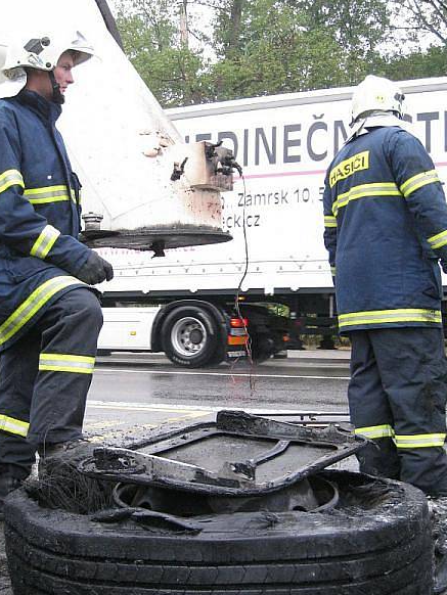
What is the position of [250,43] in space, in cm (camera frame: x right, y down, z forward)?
(82, -789, 2841)

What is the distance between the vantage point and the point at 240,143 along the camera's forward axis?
12.8 m

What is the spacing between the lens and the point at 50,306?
10.7 feet

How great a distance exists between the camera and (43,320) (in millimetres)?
3295

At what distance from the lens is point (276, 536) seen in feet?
6.71

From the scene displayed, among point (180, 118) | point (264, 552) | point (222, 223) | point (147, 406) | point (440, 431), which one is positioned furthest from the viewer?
point (180, 118)

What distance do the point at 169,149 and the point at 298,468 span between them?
8.21 ft

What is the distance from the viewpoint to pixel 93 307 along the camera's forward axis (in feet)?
10.7

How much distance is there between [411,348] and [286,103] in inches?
358

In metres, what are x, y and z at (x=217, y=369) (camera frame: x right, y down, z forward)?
(-0.08, 0.98, 12.31)

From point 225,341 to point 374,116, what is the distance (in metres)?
8.64

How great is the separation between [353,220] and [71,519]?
219 centimetres

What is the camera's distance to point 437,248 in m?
3.80

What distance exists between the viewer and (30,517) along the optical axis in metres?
2.34

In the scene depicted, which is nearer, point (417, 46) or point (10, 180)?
point (10, 180)

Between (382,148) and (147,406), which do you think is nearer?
(382,148)

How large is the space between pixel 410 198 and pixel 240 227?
9118mm

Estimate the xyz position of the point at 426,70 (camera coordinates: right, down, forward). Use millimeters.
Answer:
(5926, -6658, 26899)

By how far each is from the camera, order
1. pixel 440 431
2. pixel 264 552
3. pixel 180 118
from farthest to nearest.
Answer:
pixel 180 118
pixel 440 431
pixel 264 552

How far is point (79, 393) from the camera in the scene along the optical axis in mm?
3169

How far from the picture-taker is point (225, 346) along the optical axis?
41.4ft

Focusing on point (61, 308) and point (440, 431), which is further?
point (440, 431)

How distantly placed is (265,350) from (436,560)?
10.5 m
